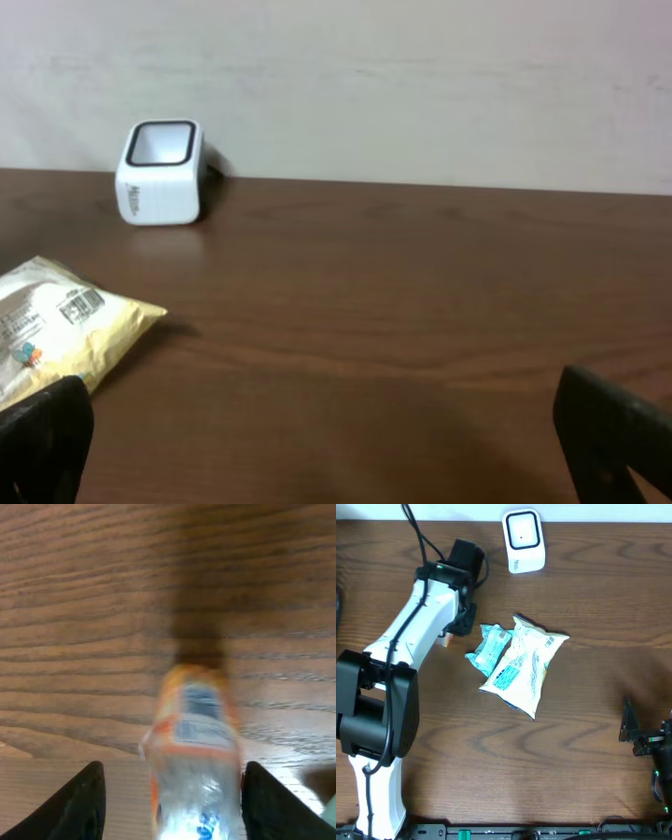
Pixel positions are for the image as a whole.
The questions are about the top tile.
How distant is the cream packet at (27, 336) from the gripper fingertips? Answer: 27.3cm
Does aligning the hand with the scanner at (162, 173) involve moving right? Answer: Nope
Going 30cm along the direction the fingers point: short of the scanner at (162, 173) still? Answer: Yep
